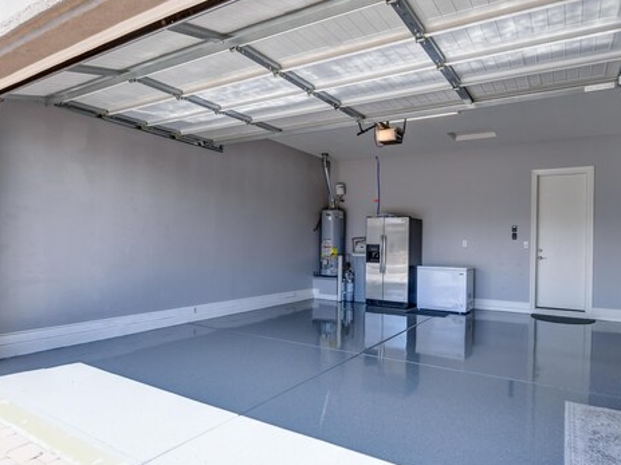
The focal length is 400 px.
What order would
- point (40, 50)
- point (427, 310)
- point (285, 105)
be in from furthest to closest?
point (427, 310)
point (285, 105)
point (40, 50)

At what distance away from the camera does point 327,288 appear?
8.09m

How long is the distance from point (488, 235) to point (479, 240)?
0.62 feet

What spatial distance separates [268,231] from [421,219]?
114 inches

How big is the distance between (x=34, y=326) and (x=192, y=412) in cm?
255

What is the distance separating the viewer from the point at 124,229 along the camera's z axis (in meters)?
5.22

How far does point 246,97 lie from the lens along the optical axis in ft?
13.4

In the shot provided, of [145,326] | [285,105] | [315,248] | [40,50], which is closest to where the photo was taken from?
[40,50]

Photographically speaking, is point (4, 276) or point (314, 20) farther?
point (4, 276)

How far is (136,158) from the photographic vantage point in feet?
17.6

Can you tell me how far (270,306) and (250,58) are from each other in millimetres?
4778

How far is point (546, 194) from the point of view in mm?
6378

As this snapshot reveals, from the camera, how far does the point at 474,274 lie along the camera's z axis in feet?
22.6

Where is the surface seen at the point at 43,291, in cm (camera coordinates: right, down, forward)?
(-273, 61, 454)

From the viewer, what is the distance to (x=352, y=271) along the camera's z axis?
811 centimetres

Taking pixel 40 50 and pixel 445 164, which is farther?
pixel 445 164

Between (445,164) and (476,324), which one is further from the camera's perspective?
(445,164)

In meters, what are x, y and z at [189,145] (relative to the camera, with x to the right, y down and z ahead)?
(-1.68, -1.24, 5.95)

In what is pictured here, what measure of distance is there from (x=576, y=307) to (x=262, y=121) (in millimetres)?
5656

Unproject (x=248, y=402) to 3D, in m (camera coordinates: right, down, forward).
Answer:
(-0.44, 1.26, 3.05)

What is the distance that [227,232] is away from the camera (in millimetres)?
6493

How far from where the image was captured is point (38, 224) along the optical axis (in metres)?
4.51

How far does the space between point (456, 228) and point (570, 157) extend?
2200 millimetres
